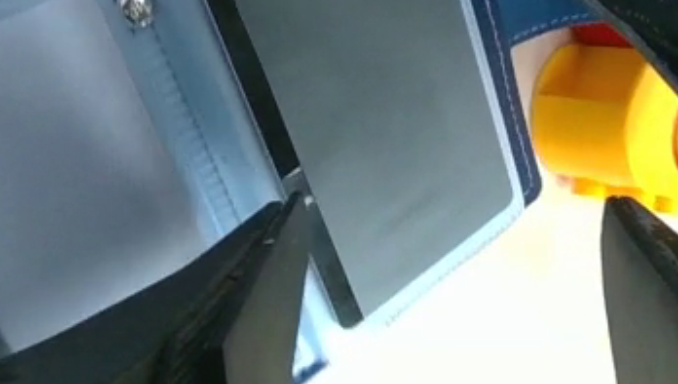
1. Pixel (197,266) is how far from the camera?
around 11.4 cm
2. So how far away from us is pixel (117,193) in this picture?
around 15.5 cm
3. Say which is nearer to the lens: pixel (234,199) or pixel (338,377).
pixel (234,199)
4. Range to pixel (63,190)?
around 14.9 cm
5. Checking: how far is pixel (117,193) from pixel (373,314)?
around 6.1 cm
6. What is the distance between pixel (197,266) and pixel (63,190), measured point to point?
around 4.6 cm
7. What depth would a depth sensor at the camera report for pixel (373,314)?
around 18.5 cm
